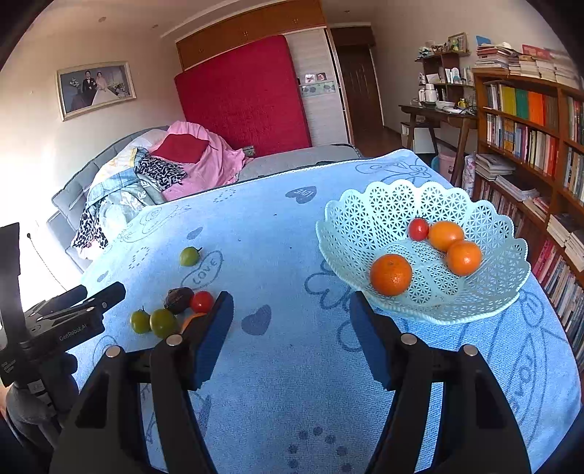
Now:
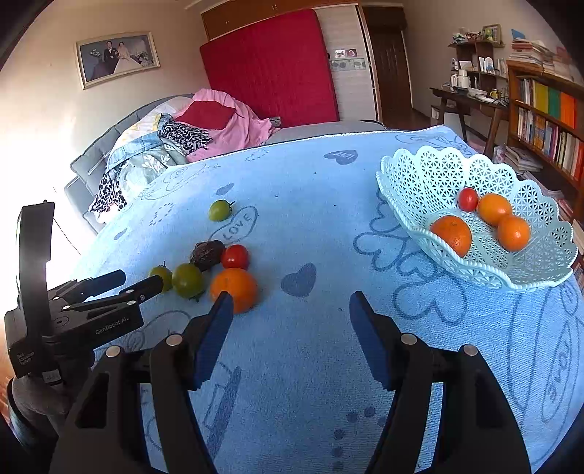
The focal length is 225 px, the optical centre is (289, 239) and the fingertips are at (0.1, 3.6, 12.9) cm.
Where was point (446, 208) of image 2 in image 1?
[396, 240]
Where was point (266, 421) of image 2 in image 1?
[234, 438]
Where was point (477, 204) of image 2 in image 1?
[428, 232]
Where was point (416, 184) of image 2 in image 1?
[365, 222]
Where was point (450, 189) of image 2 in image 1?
[402, 220]
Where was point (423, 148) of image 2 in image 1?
[372, 185]
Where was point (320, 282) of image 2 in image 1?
[274, 321]
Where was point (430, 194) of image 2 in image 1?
[380, 229]
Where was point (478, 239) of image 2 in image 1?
[426, 268]
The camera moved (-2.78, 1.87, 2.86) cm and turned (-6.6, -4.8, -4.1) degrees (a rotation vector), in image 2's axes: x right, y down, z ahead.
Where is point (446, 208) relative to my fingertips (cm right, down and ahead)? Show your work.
Match in image 1: (396, 240)
Lens distortion: too large to triangulate
Depth by eye ≈ 20.8 cm
Right of the camera ≈ 17.8 cm
Down from the camera ≈ -3.5 cm
Offset = (right, down, depth) - fingertips = (17.8, -3.5, 20.8) - (0.1, 3.6, 12.9) = (17.7, -7.1, 7.9) cm
Would closing now pinch that exact spot? no
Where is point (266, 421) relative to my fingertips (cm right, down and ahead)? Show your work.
Match in image 1: (234, 438)
Lens distortion: too large to triangulate
Depth by eye ≈ 10.9 cm
Right of the camera ≈ -1.4 cm
Down from the camera ≈ 11.7 cm
Offset = (right, down, depth) - fingertips = (-1.4, 11.7, 10.9) - (0.1, 3.6, 12.9) = (-1.5, 8.1, -2.0) cm
Would closing now pinch that exact spot? no
